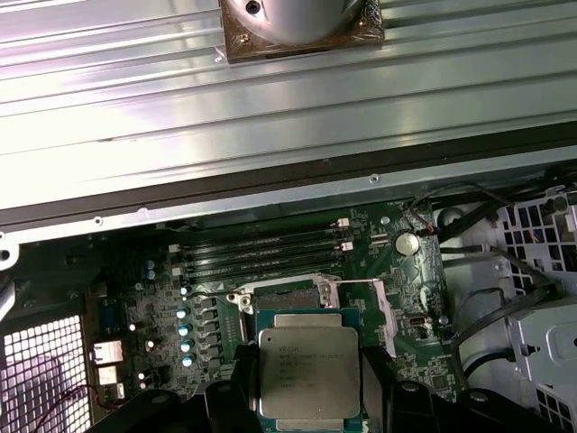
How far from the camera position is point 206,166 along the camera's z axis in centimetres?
34.1

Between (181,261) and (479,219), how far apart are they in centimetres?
27.2

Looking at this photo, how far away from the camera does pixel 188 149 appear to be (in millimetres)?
343

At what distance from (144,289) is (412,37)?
0.35 meters

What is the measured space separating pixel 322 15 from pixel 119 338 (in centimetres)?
33.3

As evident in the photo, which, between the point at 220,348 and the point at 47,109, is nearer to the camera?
the point at 220,348

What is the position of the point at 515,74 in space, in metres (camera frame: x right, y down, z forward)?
(0.218, -0.142, 0.339)

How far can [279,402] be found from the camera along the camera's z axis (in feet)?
0.49

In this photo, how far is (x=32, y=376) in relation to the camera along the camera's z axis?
22.9 centimetres

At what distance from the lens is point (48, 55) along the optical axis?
13.92 inches

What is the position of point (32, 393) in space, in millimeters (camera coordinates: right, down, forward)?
(-167, 112, 230)

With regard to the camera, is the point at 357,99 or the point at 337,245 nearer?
the point at 337,245

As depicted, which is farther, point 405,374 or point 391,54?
point 391,54

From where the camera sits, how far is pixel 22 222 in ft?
0.57

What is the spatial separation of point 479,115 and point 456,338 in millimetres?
208

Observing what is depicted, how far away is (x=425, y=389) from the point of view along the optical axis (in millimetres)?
104

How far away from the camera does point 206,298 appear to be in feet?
1.04
